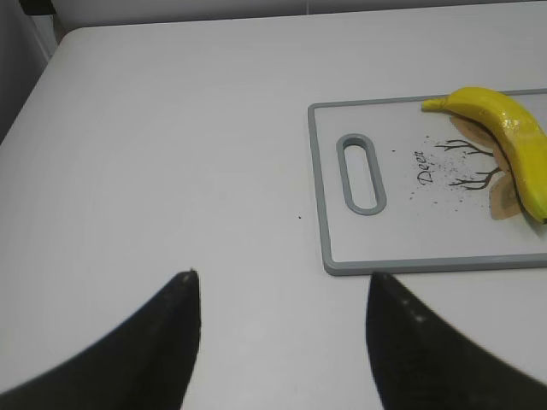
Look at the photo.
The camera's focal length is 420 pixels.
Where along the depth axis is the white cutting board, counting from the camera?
The camera is 39.0 centimetres from the white cutting board.
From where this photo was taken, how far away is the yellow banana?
Looks like 41.5 centimetres.
